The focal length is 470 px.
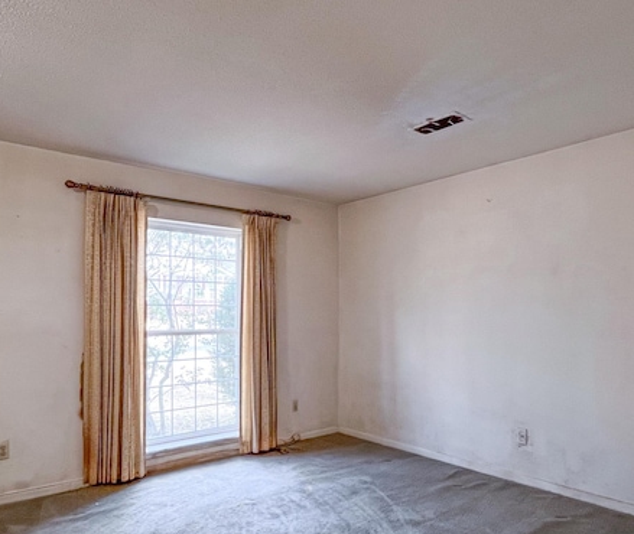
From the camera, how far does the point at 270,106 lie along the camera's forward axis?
2649mm

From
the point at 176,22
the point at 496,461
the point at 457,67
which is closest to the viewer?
the point at 176,22

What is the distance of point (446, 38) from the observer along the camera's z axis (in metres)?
2.09

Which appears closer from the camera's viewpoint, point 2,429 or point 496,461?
point 2,429

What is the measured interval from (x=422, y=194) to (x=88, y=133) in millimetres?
2802

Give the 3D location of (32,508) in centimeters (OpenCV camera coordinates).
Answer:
(-182, 155, 273)

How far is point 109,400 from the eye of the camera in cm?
323

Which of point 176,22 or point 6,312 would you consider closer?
point 176,22

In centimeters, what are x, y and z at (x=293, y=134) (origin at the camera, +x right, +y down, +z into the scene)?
(-16, -85, 309)

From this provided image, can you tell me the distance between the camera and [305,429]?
4.63m

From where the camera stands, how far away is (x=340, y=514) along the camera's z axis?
9.46 ft

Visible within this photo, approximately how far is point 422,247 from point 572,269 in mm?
1232

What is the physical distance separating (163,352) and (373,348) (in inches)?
80.5

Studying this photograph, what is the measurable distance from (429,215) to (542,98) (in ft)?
5.46

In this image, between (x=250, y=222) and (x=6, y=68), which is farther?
(x=250, y=222)

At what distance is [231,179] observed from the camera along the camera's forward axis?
4.12m

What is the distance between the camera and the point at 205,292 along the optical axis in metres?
4.09

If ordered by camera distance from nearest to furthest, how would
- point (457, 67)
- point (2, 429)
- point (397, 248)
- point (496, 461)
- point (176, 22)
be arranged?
point (176, 22), point (457, 67), point (2, 429), point (496, 461), point (397, 248)

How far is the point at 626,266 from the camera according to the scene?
321 centimetres

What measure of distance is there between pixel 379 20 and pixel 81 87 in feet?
4.87

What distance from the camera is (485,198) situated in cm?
393

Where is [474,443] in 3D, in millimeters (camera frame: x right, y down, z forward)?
(1250, 1434, 3865)

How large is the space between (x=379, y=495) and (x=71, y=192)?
10.1 feet
